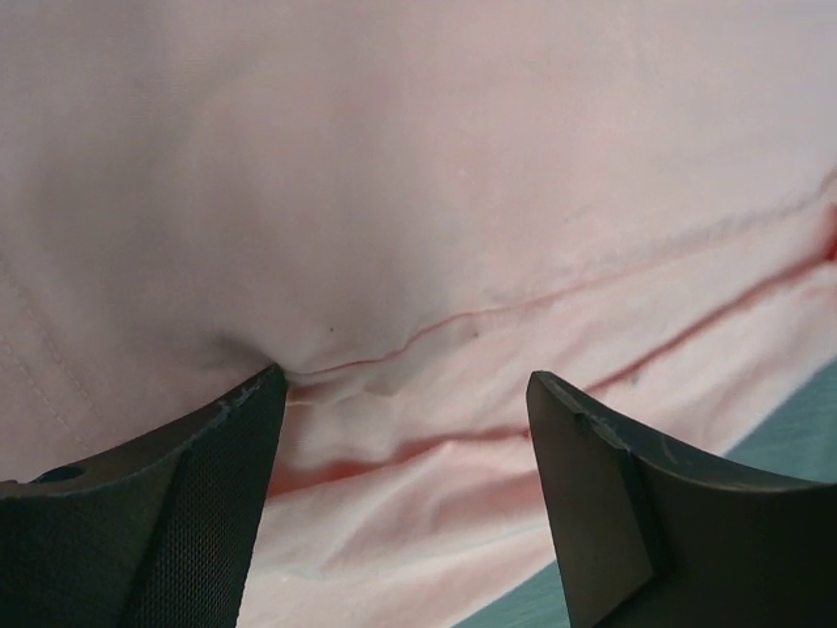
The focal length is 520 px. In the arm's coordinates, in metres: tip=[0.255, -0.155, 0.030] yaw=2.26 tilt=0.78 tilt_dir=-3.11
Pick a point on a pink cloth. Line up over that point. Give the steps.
Pink cloth: pixel (416, 203)
Going straight down, the gripper lands at: (374, 357)
Error right in the picture ≈ 0.015 m
Error up in the picture ≈ 0.048 m
Picture right, in the arm's axes = (cos(yaw), sin(yaw)) = (cos(2.26), sin(2.26)) = (-0.636, 0.772)
Picture up, in the arm's axes = (-sin(yaw), cos(yaw)) = (-0.772, -0.636)
Move = error right * picture right + error up * picture up = 0.015 * (-0.636, 0.772) + 0.048 * (-0.772, -0.636) = (-0.047, -0.019) m
New position = tip + move = (0.255, -0.155) + (-0.047, -0.019) = (0.208, -0.174) m
Distance to move = sqrt((-0.047)^2 + (-0.019)^2) = 0.051 m
Lined up before moving (within 0.02 m)? 0.051 >= 0.02, so no
